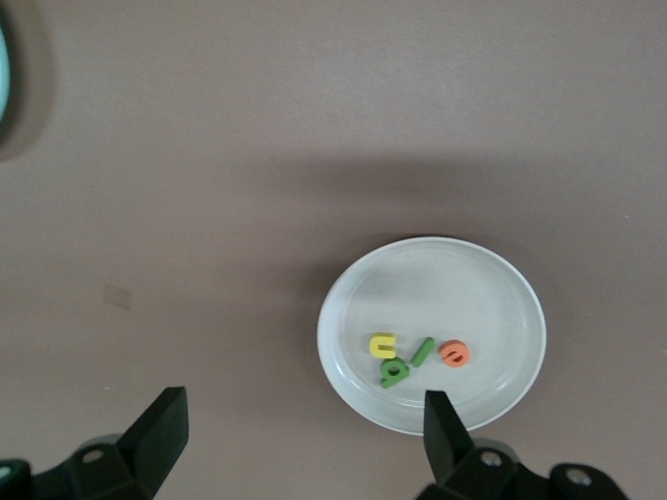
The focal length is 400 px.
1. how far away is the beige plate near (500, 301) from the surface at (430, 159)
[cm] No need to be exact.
I get 14 cm.
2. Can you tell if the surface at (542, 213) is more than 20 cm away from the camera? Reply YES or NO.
YES.
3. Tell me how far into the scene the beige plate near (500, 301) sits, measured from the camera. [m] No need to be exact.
It's roughly 0.36 m from the lens.
